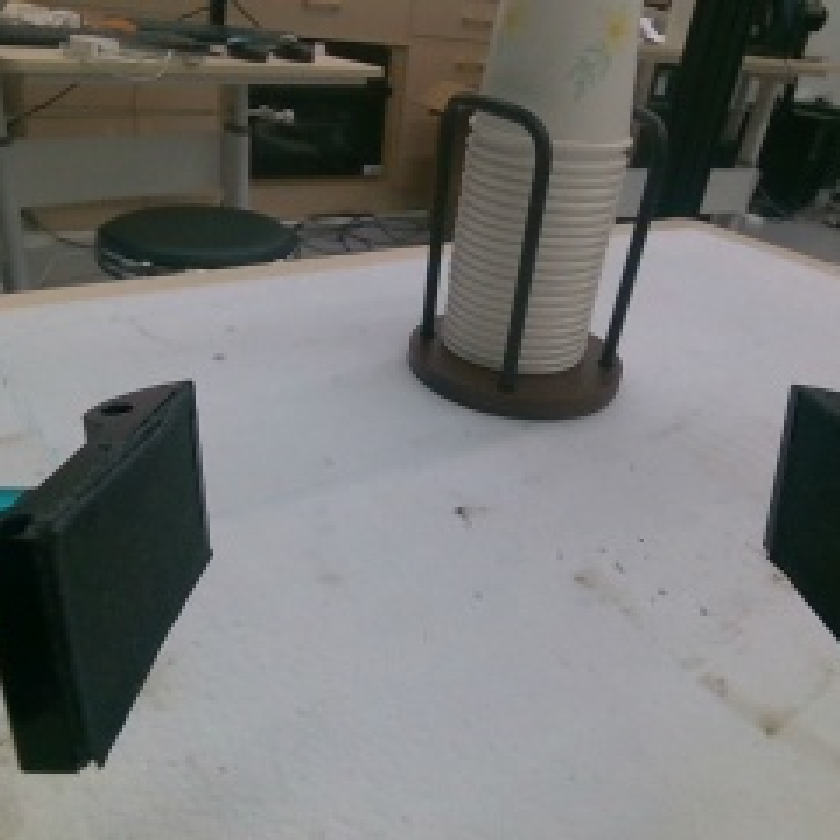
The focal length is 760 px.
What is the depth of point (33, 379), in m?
0.331
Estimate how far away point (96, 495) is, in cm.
7.1
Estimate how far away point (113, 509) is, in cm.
7.5
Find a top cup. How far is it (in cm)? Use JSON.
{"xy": [561, 61], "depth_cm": 29.9}
